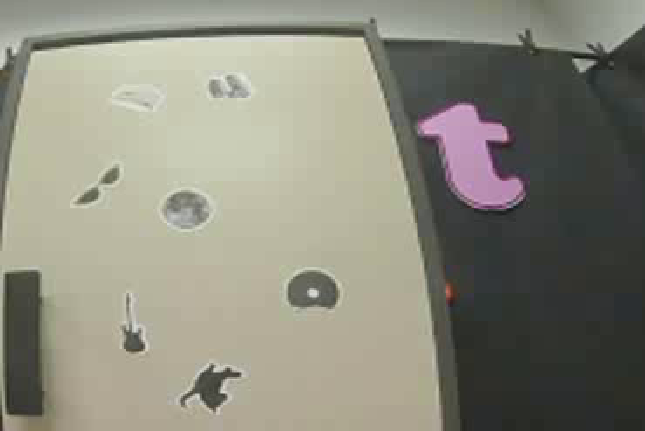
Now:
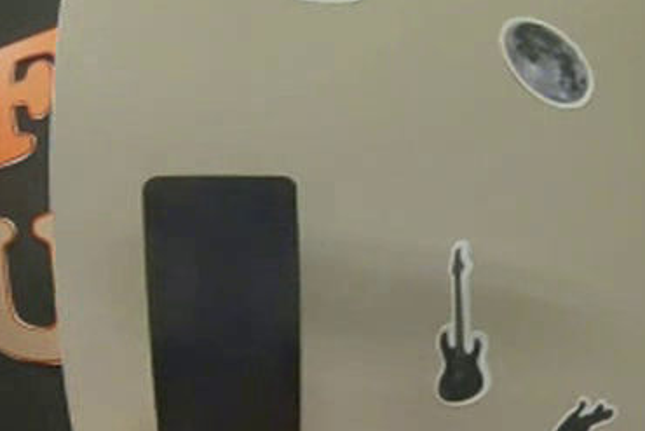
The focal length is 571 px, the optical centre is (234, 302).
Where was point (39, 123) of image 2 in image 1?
out of view
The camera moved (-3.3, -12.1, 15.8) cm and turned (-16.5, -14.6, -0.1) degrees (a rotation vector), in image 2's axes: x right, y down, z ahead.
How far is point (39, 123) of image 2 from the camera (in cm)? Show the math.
Match in image 1: out of view, so can't triangulate
Estimated depth ≈ 88.8 cm
